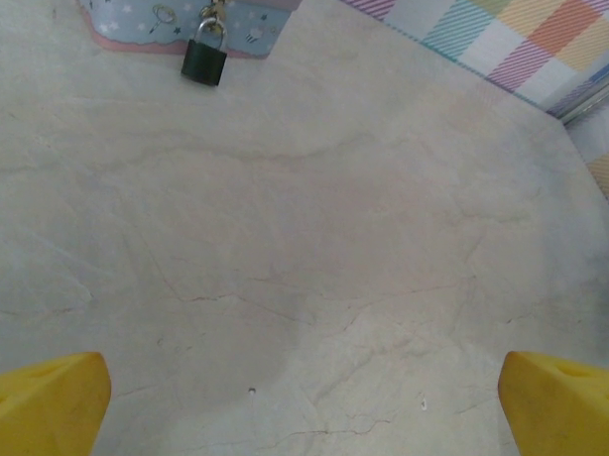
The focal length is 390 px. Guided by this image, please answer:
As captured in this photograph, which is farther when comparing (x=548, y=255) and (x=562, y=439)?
(x=548, y=255)

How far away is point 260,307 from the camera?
25.8 cm

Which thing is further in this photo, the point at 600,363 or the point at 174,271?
the point at 600,363

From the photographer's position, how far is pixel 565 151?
29.49 inches

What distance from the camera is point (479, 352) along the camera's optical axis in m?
0.345

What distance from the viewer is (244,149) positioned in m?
0.321

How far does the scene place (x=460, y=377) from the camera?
1.047ft

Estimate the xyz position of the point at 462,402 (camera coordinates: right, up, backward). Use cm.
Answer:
(12.5, -13.8, -30.7)

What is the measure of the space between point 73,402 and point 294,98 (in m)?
0.353

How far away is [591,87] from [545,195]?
41.1cm

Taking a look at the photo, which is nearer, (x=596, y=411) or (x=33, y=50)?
(x=596, y=411)

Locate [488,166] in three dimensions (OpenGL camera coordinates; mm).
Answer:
(256, 86, -540)

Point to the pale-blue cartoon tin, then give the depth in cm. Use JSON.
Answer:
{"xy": [138, 12], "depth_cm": 28.3}

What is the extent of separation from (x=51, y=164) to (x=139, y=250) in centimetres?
7.5

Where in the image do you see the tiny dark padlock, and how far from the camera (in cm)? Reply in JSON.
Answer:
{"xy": [204, 61], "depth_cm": 31.8}

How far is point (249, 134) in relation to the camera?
1.091ft

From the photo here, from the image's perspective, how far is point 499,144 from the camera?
0.599 m

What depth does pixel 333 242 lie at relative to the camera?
32.1cm

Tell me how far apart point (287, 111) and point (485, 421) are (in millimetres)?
318
